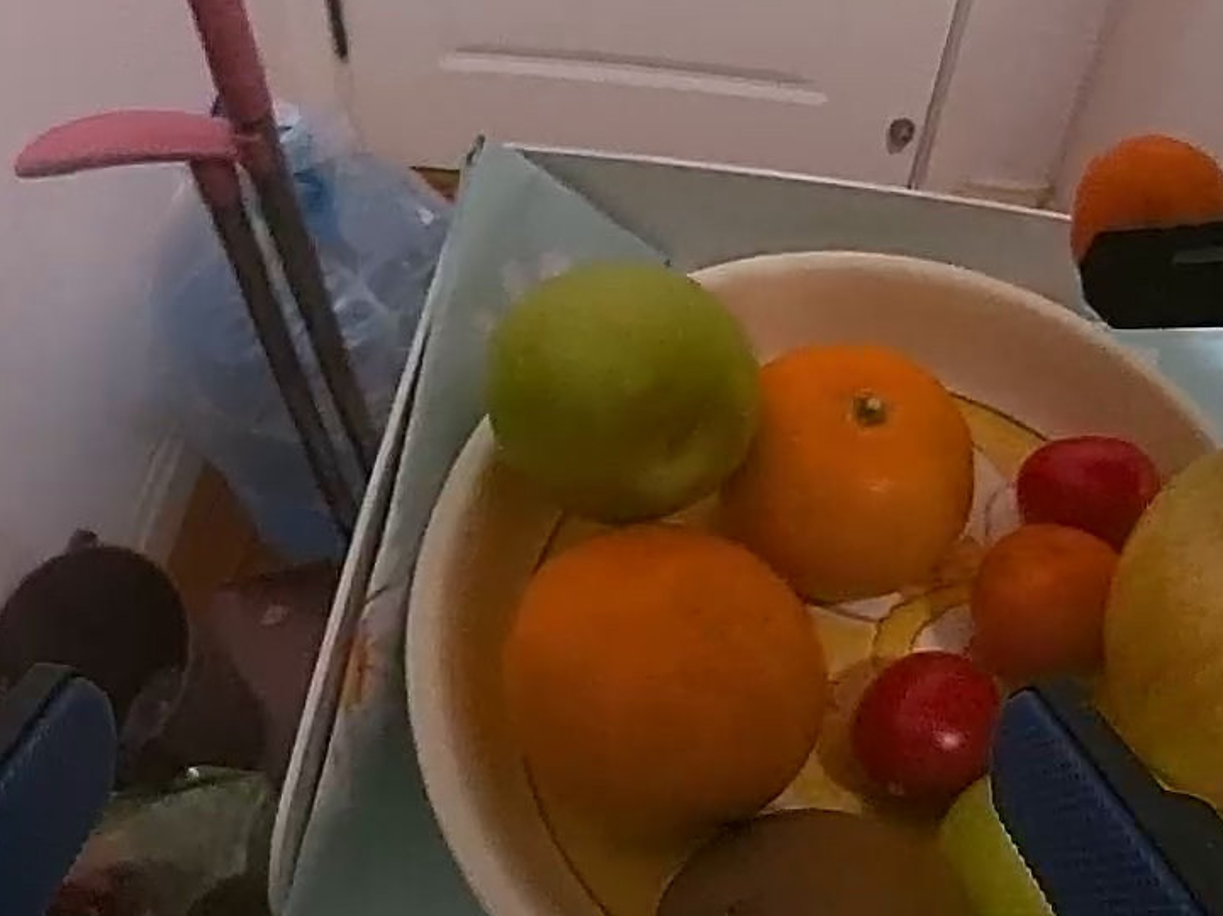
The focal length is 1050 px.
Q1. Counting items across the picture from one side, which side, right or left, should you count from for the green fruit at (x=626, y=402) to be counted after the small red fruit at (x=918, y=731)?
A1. Right

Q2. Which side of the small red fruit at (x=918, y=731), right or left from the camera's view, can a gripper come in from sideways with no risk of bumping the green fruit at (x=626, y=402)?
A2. Right

